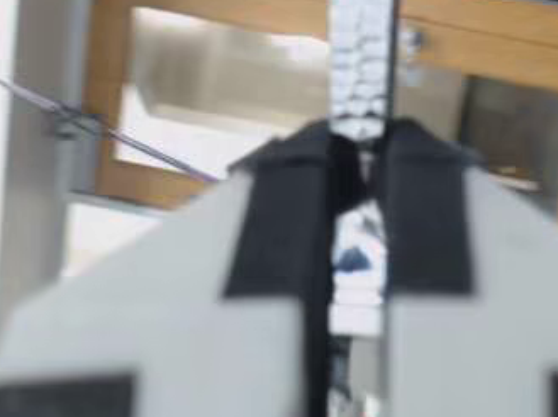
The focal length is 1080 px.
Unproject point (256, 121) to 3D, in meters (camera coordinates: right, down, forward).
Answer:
(-0.082, -0.327, 4.049)

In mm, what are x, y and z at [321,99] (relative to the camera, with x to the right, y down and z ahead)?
(156, -404, 3980)

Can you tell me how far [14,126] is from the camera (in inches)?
142.12

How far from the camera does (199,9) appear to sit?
3947 mm

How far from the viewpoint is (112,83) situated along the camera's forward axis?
409.5cm

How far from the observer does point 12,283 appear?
3.939m

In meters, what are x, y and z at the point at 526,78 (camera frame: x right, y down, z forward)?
(0.896, -0.470, 3.857)

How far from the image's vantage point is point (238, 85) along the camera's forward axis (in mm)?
4015

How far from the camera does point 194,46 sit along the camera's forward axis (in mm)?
3989

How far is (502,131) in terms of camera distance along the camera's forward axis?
405.2cm

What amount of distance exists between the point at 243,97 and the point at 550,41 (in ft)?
3.740

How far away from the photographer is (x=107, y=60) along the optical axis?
4060mm

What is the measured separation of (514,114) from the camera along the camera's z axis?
13.160 feet
